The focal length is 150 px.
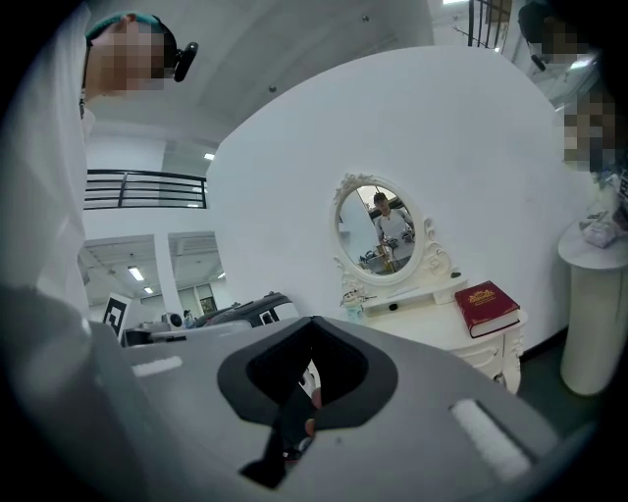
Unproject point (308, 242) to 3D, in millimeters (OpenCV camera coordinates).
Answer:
(-35, -47, 1084)

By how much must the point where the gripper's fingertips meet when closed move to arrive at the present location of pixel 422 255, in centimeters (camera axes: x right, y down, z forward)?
(58.4, -1.9, 57.2)

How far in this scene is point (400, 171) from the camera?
68.0 centimetres

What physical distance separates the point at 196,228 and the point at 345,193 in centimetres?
254.6

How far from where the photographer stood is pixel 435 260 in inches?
25.07

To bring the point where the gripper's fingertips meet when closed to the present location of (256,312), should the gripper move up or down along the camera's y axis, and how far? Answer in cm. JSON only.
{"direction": "down", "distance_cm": 35.1}

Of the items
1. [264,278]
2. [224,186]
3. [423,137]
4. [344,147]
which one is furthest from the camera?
[224,186]

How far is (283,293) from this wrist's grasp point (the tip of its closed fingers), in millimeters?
1291

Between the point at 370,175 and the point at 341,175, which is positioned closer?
the point at 370,175

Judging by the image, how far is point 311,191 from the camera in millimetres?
1014

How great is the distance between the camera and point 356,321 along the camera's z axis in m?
0.695

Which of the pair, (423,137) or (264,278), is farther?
(264,278)

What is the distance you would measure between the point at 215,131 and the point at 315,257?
4.651 m

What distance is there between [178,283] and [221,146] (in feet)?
15.592

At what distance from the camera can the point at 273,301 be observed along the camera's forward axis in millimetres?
1002

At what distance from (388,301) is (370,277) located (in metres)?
0.177

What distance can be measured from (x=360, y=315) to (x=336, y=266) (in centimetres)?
36.9

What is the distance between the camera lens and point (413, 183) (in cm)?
65.5

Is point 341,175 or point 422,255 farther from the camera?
point 341,175

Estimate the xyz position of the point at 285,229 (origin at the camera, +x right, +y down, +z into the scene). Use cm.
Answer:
(-23.4, -15.8, 120.4)

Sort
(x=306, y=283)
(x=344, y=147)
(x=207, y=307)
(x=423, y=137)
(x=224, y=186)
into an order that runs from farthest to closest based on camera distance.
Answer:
(x=207, y=307) → (x=224, y=186) → (x=306, y=283) → (x=344, y=147) → (x=423, y=137)

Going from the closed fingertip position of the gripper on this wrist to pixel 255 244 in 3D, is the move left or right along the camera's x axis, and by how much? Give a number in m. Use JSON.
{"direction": "left", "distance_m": 0.592}

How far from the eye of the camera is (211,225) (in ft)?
7.712

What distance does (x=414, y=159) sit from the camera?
627 millimetres

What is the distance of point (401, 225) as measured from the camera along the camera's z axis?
0.756m

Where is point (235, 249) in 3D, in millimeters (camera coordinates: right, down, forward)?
(-1008, 7, 1774)

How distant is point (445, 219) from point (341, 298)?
30.93 inches
